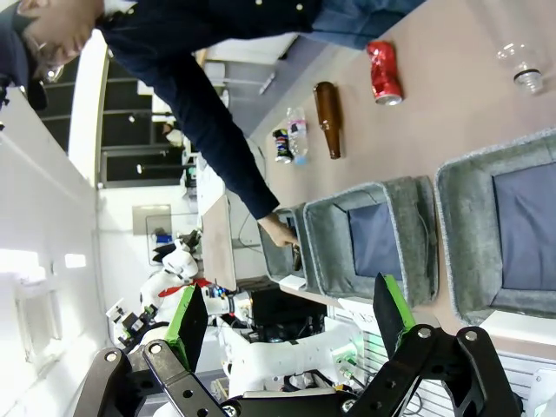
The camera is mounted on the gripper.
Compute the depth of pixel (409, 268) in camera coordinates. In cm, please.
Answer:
46 cm.
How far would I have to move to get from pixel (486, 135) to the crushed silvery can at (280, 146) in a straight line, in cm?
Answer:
69 cm.
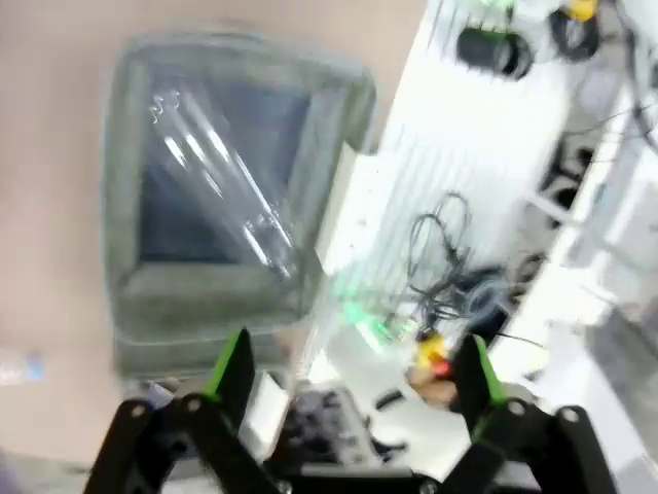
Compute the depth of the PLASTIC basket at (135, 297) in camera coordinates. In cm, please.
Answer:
36 cm.
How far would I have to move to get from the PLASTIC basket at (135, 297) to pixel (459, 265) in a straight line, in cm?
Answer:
65 cm.
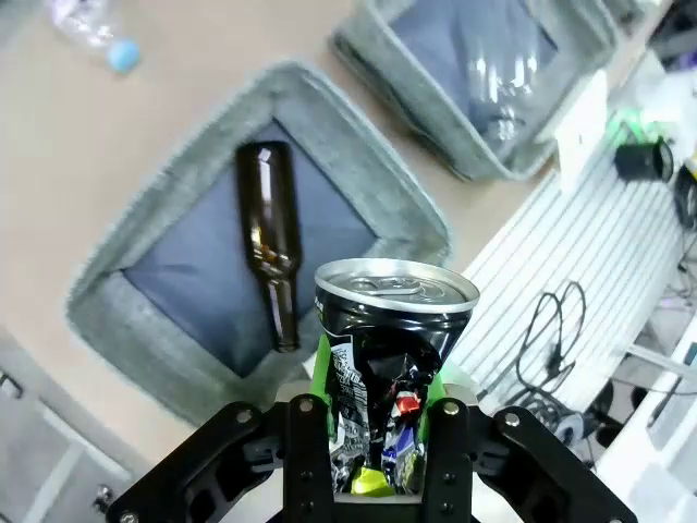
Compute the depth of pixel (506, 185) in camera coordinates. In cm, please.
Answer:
43 cm.
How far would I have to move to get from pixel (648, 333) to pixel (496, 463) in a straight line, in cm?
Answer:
85 cm.
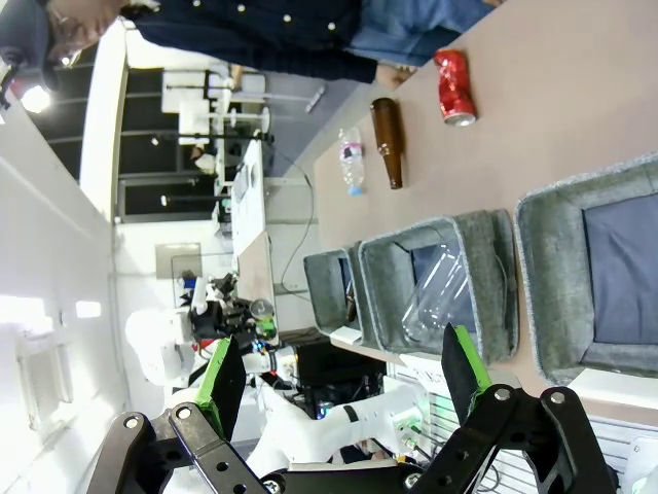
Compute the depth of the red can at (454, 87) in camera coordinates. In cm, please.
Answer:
53 cm.
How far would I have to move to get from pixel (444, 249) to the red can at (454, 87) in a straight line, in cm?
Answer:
28 cm.
